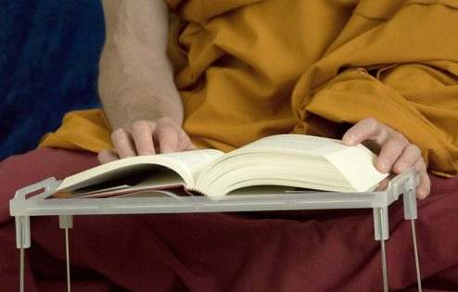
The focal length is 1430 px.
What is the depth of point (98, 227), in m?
1.623
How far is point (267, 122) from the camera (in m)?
1.785
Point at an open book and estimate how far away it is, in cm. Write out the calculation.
Pixel: (235, 171)
Endpoints: (60, 184), (372, 162)
Span in the image = √((372 − 60)² + (184 − 162)²) = 313 px
Real span ≈ 30.0 cm
Distance = focal length × real span / span in the image = 1430 × 30.0 / 313 = 137.1 cm
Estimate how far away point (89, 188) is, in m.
1.411
